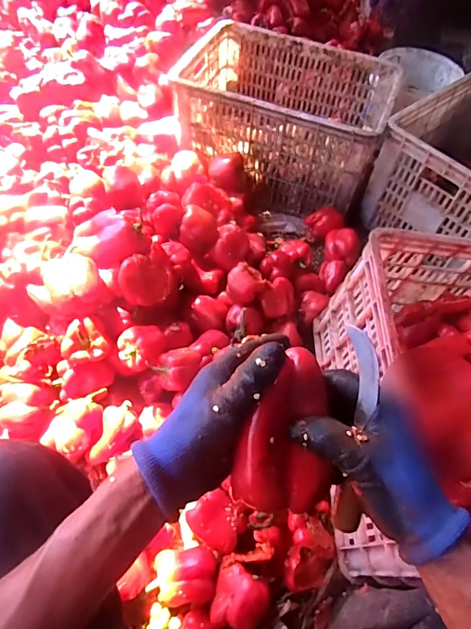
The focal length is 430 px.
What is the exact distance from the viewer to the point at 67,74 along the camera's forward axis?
1358 millimetres

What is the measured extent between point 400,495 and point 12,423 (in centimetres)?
64.7

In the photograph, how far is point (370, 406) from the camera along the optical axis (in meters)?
0.346

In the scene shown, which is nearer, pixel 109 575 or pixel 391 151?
pixel 109 575

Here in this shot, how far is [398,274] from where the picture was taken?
81.4 cm

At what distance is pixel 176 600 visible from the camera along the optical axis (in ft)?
2.123

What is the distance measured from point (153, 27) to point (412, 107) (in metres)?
0.896

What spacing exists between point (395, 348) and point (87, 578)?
0.461m

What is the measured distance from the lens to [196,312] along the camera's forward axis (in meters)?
0.877

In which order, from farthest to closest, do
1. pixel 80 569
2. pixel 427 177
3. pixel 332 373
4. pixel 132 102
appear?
1. pixel 132 102
2. pixel 427 177
3. pixel 332 373
4. pixel 80 569

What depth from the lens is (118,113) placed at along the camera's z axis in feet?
4.237

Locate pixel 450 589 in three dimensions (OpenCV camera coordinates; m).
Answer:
(0.150, 0.191, 0.298)

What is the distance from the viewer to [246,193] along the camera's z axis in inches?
47.33

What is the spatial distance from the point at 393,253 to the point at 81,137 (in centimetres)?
95.6

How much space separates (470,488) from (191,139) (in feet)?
3.389

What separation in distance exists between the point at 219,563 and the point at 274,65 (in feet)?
4.201

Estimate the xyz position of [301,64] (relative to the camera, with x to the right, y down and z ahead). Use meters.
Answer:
(0.192, -0.730, 1.250)

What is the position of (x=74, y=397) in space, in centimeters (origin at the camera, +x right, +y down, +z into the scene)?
(-28.6, 14.8, 76.0)

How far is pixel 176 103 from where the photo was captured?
1115 mm

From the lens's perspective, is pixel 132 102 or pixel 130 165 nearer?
pixel 130 165

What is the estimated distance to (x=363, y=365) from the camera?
0.346m

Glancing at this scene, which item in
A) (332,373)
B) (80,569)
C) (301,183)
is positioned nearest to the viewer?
(80,569)

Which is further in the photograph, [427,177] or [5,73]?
[5,73]
